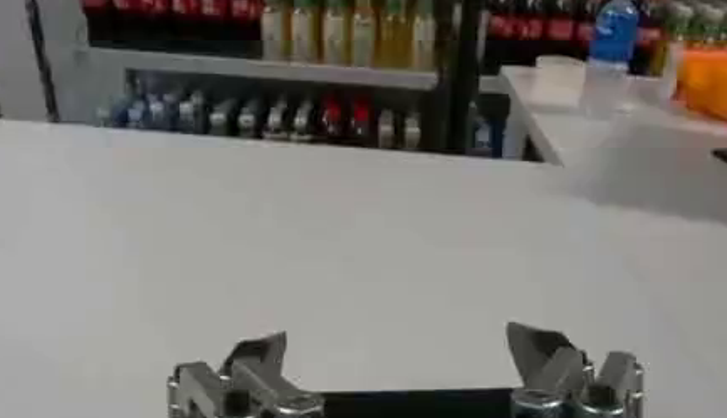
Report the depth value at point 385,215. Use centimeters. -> 54.4 centimeters
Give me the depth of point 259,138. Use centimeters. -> 147.8 centimeters
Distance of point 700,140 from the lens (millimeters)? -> 822 millimeters
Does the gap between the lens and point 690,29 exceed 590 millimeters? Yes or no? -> Yes
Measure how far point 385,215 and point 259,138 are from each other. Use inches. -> 39.3 inches
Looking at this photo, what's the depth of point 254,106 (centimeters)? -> 154.2 centimeters
